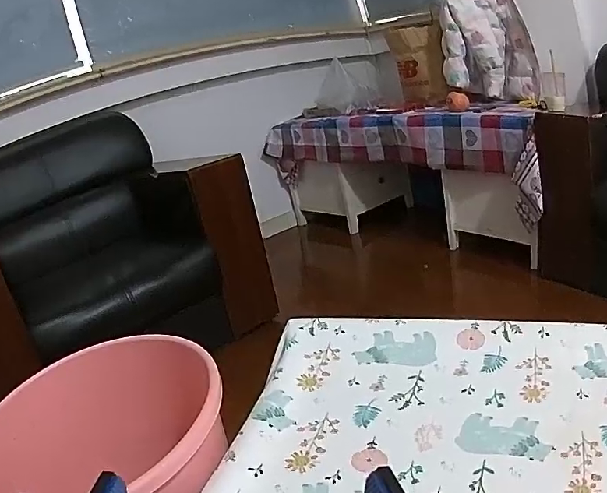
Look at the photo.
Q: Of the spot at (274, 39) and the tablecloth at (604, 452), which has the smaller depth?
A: The tablecloth at (604, 452)
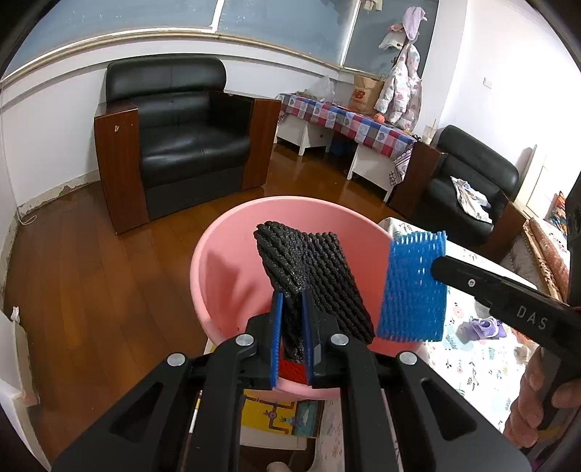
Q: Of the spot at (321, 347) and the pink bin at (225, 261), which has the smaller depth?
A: The spot at (321, 347)
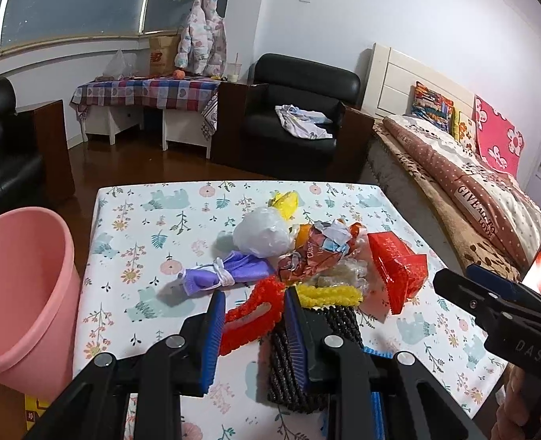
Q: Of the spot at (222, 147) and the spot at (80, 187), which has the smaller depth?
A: The spot at (80, 187)
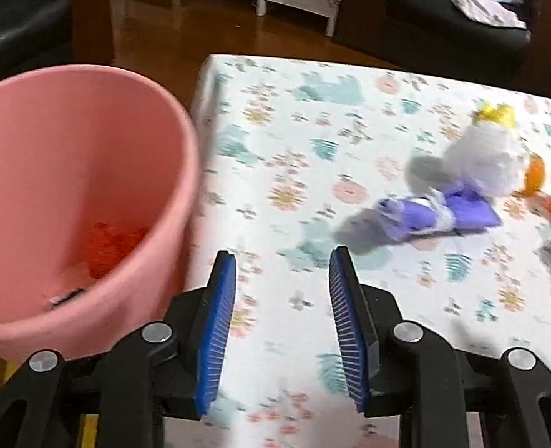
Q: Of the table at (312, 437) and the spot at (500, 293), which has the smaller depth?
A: The table at (312, 437)
